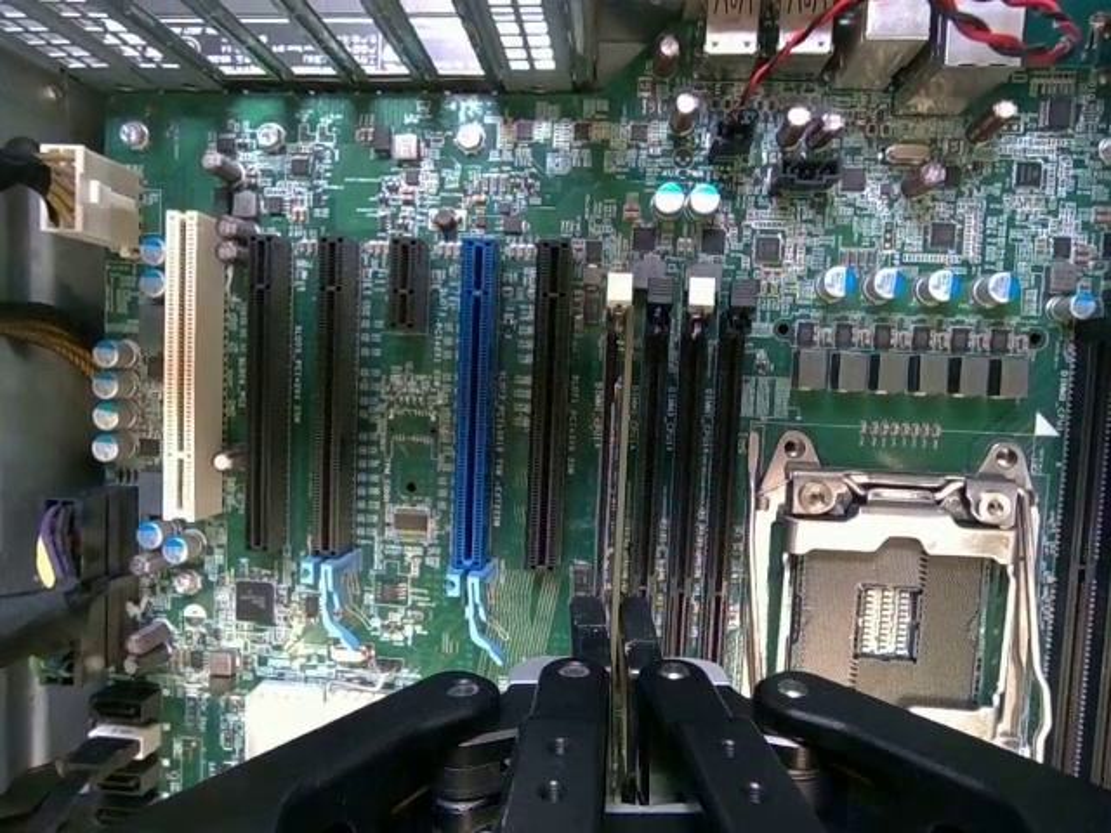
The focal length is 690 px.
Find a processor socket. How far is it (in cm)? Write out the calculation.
Position in the image: (894, 599)
Edges: (748, 587), (1034, 600)
Size in the image = √((1034 − 748)² + (600 − 587)²) = 286 px
True size ≈ 7.5 cm
Depth = focal length × true size / size in the image = 690 × 7.5 / 286 = 18.1 cm
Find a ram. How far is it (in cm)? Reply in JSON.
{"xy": [617, 504], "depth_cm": 18.1}
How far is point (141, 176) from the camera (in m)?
0.197
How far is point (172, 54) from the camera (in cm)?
17.5
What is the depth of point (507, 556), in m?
0.195
